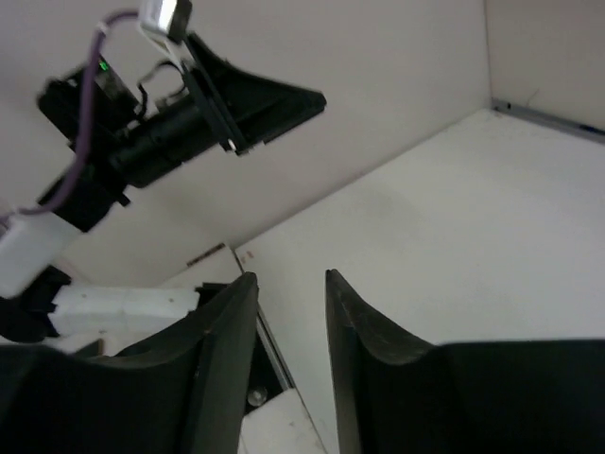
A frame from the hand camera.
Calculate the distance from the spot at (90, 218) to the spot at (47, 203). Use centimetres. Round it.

4

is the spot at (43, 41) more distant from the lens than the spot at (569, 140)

no

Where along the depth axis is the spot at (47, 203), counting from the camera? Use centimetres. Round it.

37

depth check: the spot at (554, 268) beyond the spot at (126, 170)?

yes

